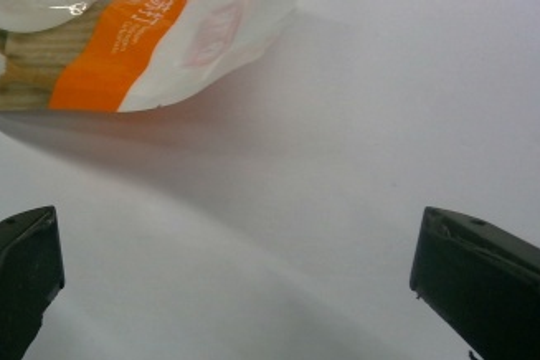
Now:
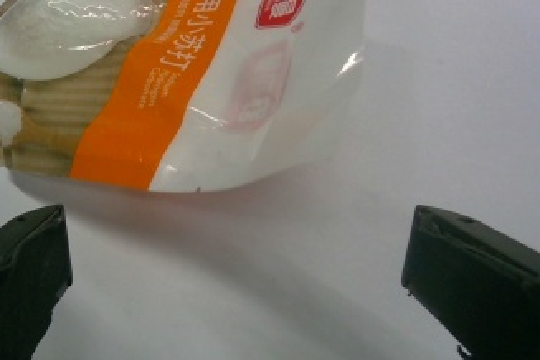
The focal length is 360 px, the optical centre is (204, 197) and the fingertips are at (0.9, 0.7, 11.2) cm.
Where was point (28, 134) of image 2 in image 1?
[12, 75]
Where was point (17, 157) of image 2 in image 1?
[0, 97]
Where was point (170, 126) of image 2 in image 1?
[139, 65]
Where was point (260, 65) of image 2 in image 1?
[217, 19]
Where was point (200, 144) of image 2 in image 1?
[163, 77]
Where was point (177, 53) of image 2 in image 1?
[147, 12]
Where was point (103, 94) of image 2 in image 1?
[80, 43]
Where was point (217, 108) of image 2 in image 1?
[179, 51]
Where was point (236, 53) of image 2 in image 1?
[199, 11]
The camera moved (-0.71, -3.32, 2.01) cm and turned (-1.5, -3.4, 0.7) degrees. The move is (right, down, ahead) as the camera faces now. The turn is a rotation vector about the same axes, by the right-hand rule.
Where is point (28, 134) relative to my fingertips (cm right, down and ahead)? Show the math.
Same point in image 1: (12, 75)
Lens distortion: small
Without the rotation = (12, 75) rotated by (1.5, 3.4, -0.7) degrees = (36, 70)
Disparity in y = 70 - 134 = -64 px
Pixels from centre = 70 - 197 = -127 px
Depth = (focal length * move down - pixels from centre * move ahead) / disparity = (360 * (-3.32) - (-127) * 2.01) / (-64) = (-1195.2 - (-255.27)) / (-64) = -939.93 / (-64) = 14.7 cm
Right of the camera = (x - centre x) * depth / focal length = (28 - 204) * 14.7 / 360 = -7.2 cm
Down from the camera = (y - centre y) * depth / focal length = (134 - 197) * 14.7 / 360 = -2.6 cm
From the fingertips = (right, down, depth) - fingertips = (-7.2, -2.6, 14.7) - (0.9, 0.7, 11.2) = (-8.1, -3.3, 3.5) cm
Is that point where the fingertips would close? no
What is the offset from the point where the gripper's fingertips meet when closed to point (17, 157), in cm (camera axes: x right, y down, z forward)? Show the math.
Same point in image 1: (0, 97)
Lens distortion: small
Without the rotation = (0, 97) rotated by (1.5, 3.4, -0.7) degrees = (25, 92)
Disparity in y = 92 - 157 = -65 px
Pixels from centre = 92 - 197 = -105 px
Depth = (focal length * move down - pixels from centre * move ahead) / disparity = (360 * (-3.32) - (-105) * 2.01) / (-65) = (-1195.2 - (-211.05)) / (-65) = -984.15 / (-65) = 15.1 cm
Right of the camera = (x - centre x) * depth / focal length = (17 - 204) * 15.1 / 360 = -7.8 cm
Down from the camera = (y - centre y) * depth / focal length = (157 - 197) * 15.1 / 360 = -1.7 cm
From the fingertips = (right, down, depth) - fingertips = (-7.8, -1.7, 15.1) - (0.9, 0.7, 11.2) = (-8.7, -2.4, 3.9) cm
Is that point where the fingertips would close? no
